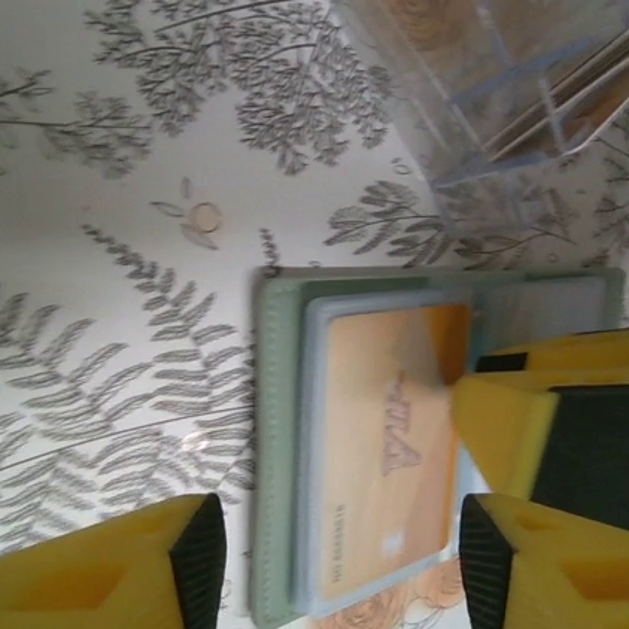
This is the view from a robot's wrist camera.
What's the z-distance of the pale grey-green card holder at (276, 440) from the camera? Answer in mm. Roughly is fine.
157 millimetres

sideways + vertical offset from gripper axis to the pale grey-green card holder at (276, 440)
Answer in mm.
left 17 millimetres, down 29 millimetres

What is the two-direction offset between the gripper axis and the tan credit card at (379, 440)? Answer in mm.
right 12 millimetres, down 40 millimetres

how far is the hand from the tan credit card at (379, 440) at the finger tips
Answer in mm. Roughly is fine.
82 millimetres

